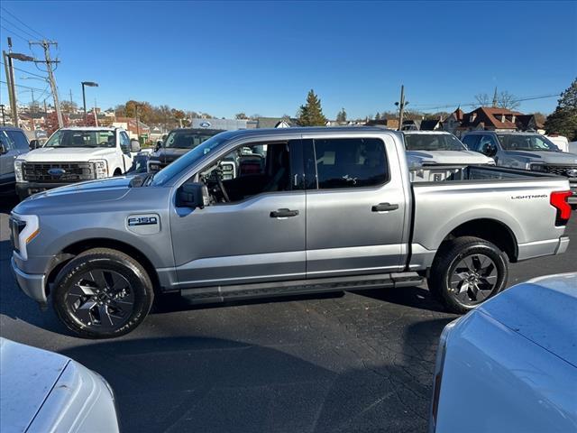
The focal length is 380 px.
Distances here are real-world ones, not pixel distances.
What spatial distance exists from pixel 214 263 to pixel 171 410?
1296 millimetres

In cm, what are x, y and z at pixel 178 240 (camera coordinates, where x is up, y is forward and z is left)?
(-22, 341, 100)

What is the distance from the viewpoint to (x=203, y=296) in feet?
11.5

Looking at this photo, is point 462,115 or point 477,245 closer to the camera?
point 477,245

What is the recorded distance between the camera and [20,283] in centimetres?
338

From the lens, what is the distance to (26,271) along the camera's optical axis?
10.9 feet

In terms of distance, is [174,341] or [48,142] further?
[48,142]

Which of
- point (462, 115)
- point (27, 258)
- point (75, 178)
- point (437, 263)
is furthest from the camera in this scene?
point (462, 115)

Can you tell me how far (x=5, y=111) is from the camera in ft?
181

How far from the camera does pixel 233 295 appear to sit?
351 cm

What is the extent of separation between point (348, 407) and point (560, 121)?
165 ft

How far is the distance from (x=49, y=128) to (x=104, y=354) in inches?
2380

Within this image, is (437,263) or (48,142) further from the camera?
(48,142)

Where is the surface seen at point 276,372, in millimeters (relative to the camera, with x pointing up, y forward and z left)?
(-1235, 2988, 97)

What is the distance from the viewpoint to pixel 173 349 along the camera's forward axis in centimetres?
330

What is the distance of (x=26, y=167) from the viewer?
8305 mm

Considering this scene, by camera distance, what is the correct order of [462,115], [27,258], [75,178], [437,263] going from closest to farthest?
[27,258]
[437,263]
[75,178]
[462,115]

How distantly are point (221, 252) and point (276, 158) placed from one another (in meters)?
1.17

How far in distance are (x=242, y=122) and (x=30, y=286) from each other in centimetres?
2968

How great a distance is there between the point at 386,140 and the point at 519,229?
1705mm

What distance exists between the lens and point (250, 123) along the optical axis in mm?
41344

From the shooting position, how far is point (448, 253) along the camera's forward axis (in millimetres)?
3861

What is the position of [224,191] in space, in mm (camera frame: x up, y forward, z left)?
(257, 3904, 669)
